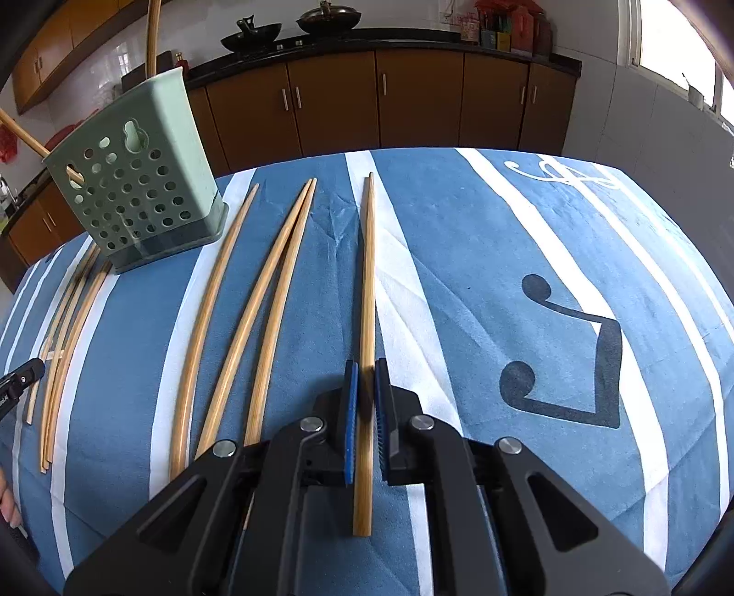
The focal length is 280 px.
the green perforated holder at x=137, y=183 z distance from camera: 14.6 cm
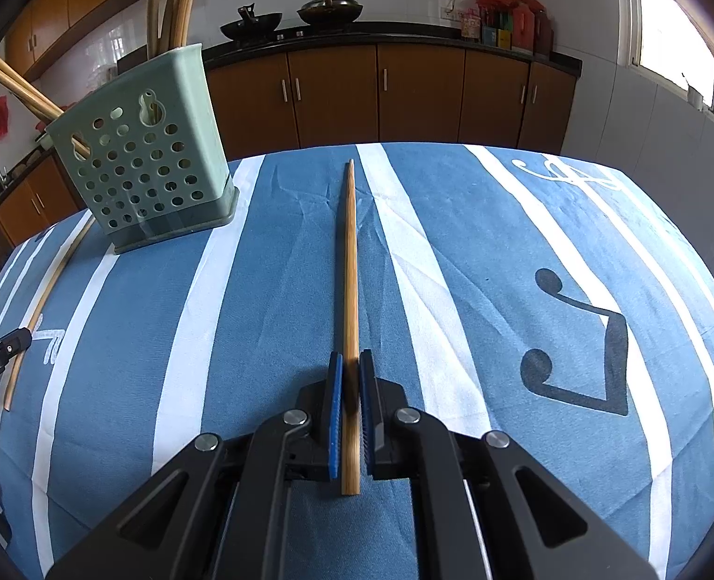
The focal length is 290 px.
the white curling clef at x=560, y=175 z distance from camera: 27.4 cm
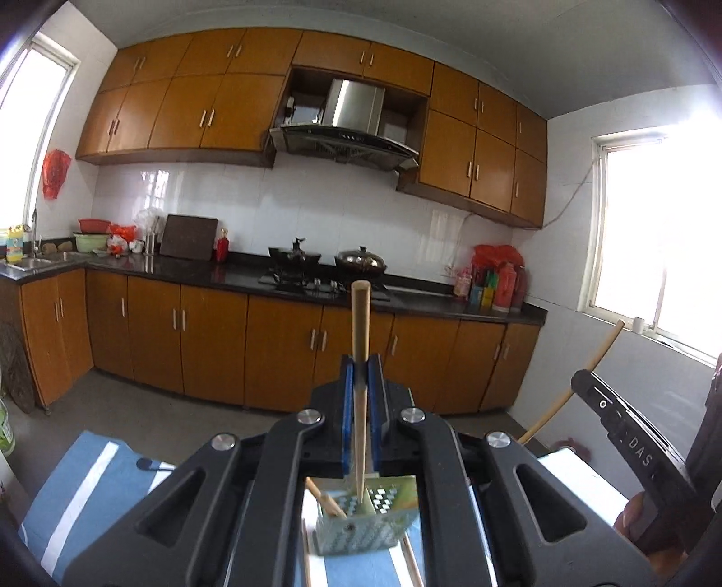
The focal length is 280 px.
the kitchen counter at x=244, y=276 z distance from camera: 148.1 cm
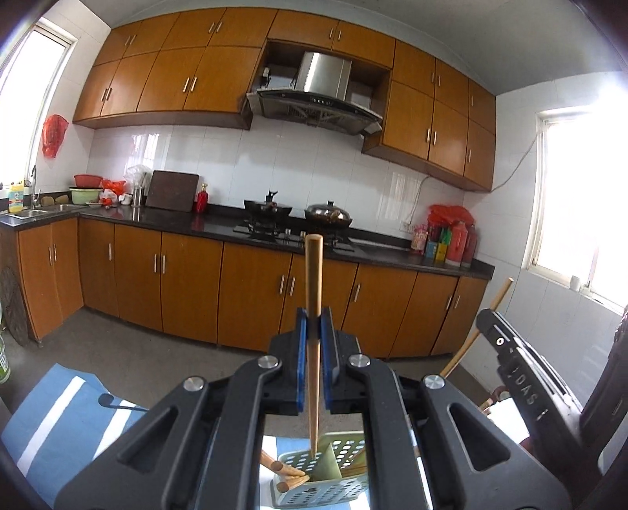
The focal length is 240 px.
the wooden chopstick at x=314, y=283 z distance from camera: 10.4 cm
